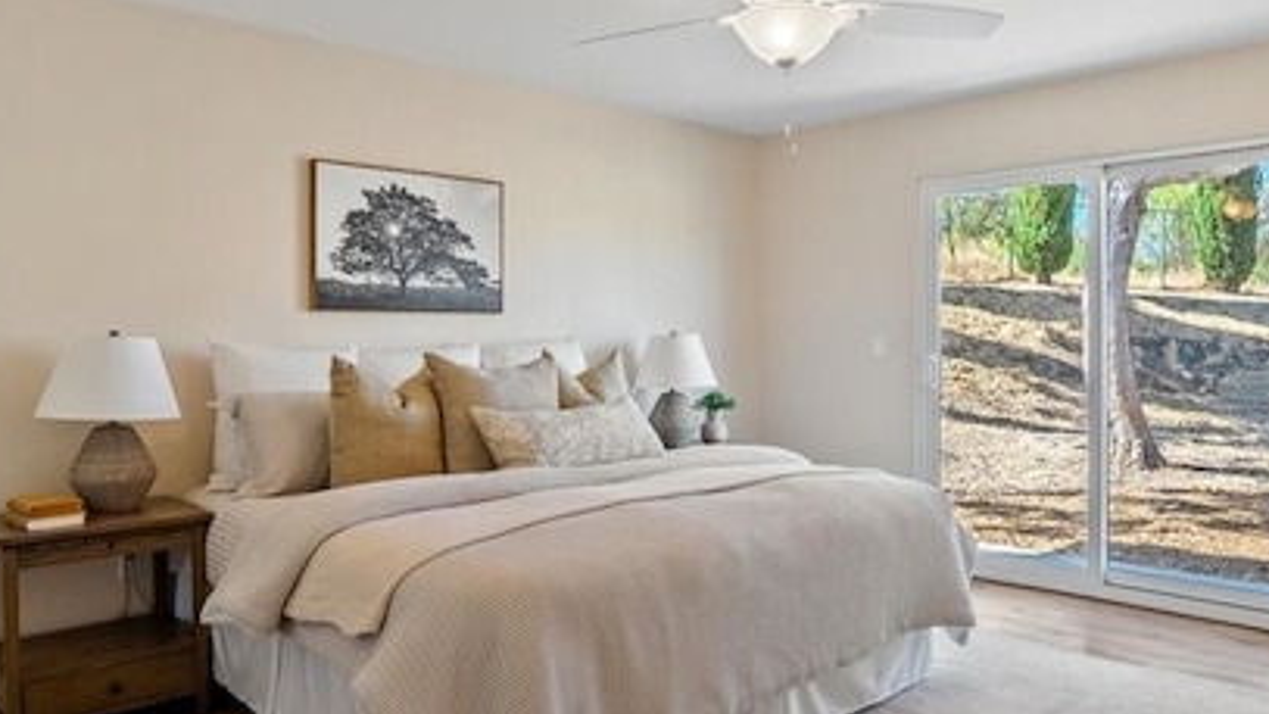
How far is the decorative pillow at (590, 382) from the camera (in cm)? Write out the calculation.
Edge pixels: (545, 353), (635, 401)
Physical size: about 44.1 cm
Apparent size = sqrt((635 - 545)^2 + (401 - 353)^2) = 102 px
Focal length: about 940 px
Depth = focal length * physical size / apparent size = 940 * 44.1 / 102 = 406.4 cm
